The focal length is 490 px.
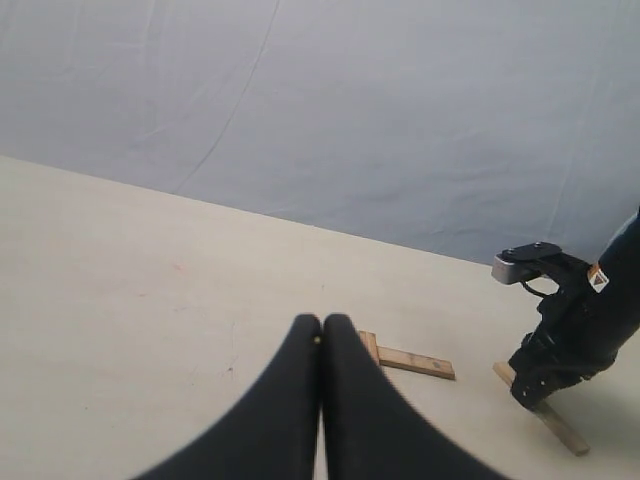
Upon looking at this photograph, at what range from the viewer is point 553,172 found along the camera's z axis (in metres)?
0.871

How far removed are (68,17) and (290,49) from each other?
0.314 metres

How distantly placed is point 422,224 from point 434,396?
45.5cm

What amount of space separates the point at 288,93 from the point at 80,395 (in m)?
0.542

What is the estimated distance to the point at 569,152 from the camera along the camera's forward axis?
0.860 meters

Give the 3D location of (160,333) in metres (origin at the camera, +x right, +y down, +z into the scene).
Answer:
(-0.136, 0.100, 0.427)

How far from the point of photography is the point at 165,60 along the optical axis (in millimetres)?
733

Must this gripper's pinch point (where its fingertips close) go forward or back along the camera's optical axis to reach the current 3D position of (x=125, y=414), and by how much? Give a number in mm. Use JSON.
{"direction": "forward", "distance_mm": 225}

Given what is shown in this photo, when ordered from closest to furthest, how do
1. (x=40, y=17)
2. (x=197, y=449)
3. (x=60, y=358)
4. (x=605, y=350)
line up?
(x=197, y=449) → (x=60, y=358) → (x=605, y=350) → (x=40, y=17)

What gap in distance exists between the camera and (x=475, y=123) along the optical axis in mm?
822

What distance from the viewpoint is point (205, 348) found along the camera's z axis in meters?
0.428

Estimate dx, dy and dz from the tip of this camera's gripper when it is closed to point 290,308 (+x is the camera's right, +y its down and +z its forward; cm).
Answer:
(-3.1, 6.4, 40.0)

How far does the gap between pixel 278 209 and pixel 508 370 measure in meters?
0.447

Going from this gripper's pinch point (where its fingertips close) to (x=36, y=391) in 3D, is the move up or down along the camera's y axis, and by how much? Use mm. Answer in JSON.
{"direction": "down", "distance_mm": 87}

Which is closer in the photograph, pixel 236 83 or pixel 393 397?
pixel 393 397

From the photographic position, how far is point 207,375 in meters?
0.400

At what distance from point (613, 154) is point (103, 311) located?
2.788 feet

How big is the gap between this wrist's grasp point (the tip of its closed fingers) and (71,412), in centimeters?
29.0

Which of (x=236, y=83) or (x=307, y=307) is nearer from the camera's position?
(x=307, y=307)

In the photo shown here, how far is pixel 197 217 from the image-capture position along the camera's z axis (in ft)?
2.112

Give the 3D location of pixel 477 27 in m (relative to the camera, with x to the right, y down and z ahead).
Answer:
(0.246, -0.294, 0.767)

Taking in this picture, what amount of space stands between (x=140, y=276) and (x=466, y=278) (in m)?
0.458

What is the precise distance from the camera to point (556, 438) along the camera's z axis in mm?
457

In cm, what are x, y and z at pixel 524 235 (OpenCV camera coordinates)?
(38.1, 3.3, 91.4)

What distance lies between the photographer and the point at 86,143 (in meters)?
0.760

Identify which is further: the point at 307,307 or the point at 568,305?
the point at 307,307

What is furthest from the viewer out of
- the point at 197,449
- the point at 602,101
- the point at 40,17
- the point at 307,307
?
the point at 602,101
